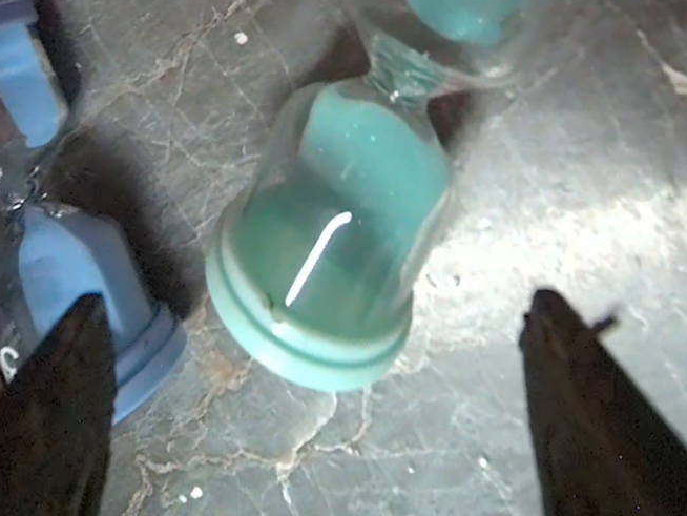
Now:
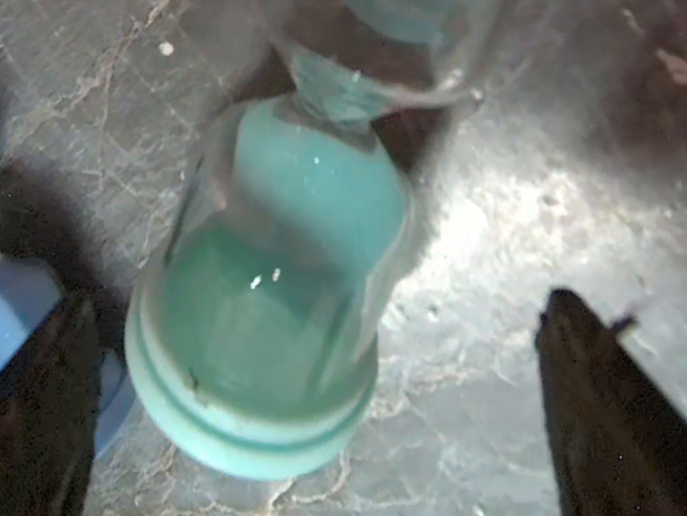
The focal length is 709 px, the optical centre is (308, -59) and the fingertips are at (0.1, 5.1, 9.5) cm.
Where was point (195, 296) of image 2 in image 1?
[271, 237]
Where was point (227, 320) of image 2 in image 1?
[298, 257]
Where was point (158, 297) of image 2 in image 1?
[237, 237]
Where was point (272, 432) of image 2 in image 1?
[333, 350]
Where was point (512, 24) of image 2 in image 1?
[545, 36]
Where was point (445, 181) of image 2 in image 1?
[476, 166]
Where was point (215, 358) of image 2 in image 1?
[288, 285]
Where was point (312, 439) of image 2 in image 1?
[363, 360]
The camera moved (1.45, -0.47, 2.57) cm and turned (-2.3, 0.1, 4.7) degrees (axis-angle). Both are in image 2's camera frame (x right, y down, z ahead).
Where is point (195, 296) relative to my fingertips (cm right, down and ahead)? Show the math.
In image 1: (271, 237)
Lens distortion: small
Without the rotation = (271, 237) rotated by (2.3, -0.1, -4.7) degrees = (293, 206)
Disparity in x = 293 - 195 = 98 px
Pixels from centre = 293 - 308 = -15 px
Depth = (focal length × move right - pixels from centre × move ahead) / disparity = (709 × 1.45 - (-15) × 2.57) / 98 = (1028.05 - (-38.55)) / 98 = 1066.6 / 98 = 10.9 cm
Right of the camera ≈ -1.7 cm
Down from the camera ≈ 5.1 cm
From the fingertips = (right, down, depth) - fingertips = (-1.7, 5.1, 10.9) - (0.1, 5.1, 9.5) = (-1.8, 0.0, 1.4) cm
If I closed now, would that point be between the fingertips? maybe
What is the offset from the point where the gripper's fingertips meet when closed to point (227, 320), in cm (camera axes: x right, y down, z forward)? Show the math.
In image 1: (298, 257)
Lens distortion: small
Without the rotation = (298, 257) rotated by (2.3, -0.1, -4.7) degrees = (321, 223)
Disparity in y = 223 - 320 = -97 px
Pixels from centre = 223 - (-59) = 282 px
Depth = (focal length × move down - pixels from centre × move ahead) / disparity = (709 × (-0.47) - 282 × 2.57) / (-97) = (-333.23 - 724.74) / (-97) = -1057.97 / (-97) = 10.9 cm
Right of the camera ≈ -1.2 cm
Down from the camera ≈ 5.4 cm
From the fingertips = (right, down, depth) - fingertips = (-1.2, 5.4, 10.9) - (0.1, 5.1, 9.5) = (-1.3, 0.3, 1.4) cm
If I closed now, would that point be between the fingertips? maybe
